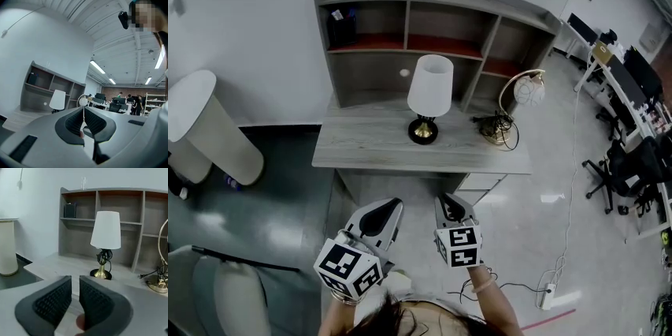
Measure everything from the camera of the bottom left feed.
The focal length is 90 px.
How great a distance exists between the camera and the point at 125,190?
0.460 meters

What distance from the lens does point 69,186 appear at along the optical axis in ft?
2.278

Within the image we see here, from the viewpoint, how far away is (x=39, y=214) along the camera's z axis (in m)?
0.936

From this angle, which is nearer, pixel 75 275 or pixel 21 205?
pixel 75 275

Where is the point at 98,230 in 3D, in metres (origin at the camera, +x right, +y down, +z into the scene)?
(0.068, -0.095, 0.397)

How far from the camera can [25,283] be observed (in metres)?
0.945

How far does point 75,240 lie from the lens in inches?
31.94

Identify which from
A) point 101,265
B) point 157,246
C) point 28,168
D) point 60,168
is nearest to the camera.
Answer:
point 101,265

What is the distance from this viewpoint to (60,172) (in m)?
0.677

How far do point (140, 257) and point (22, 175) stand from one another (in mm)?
1813

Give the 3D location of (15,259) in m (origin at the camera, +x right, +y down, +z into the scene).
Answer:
(-0.932, 0.146, 1.071)

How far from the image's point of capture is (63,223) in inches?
28.61

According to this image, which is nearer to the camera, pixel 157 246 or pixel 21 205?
pixel 157 246

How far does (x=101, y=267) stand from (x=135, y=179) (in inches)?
26.38

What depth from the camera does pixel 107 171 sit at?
1.772ft

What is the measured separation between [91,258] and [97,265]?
12.1 centimetres

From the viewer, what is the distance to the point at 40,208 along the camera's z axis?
2.967 ft

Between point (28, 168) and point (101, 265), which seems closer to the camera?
point (101, 265)

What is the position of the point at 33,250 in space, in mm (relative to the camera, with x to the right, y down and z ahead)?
(-705, -4, 1156)

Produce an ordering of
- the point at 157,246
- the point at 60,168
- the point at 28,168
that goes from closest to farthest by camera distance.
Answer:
1. the point at 157,246
2. the point at 60,168
3. the point at 28,168

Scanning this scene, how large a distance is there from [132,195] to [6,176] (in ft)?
7.503

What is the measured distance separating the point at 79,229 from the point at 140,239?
0.473 metres

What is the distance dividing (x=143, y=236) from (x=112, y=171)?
1.830 feet
